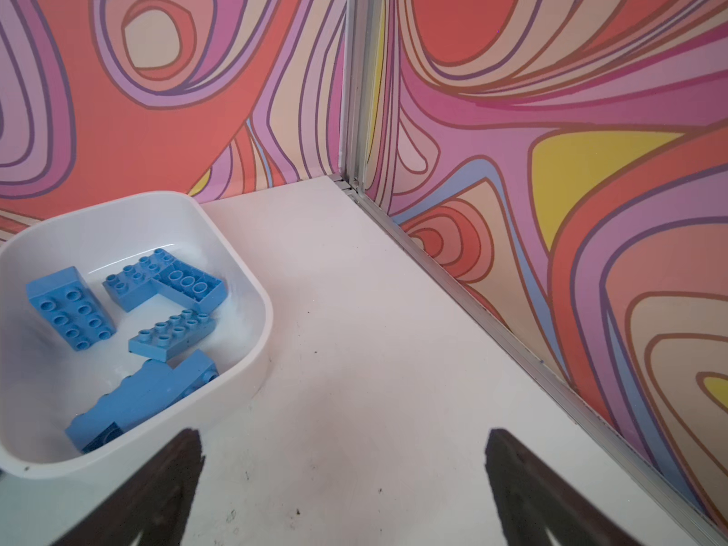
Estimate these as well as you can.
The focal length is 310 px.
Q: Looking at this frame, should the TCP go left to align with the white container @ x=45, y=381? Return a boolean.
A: True
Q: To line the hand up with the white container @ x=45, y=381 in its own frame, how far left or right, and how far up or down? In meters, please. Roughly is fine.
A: left 0.21; down 0.08
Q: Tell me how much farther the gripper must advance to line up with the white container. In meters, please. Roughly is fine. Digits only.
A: 0.10
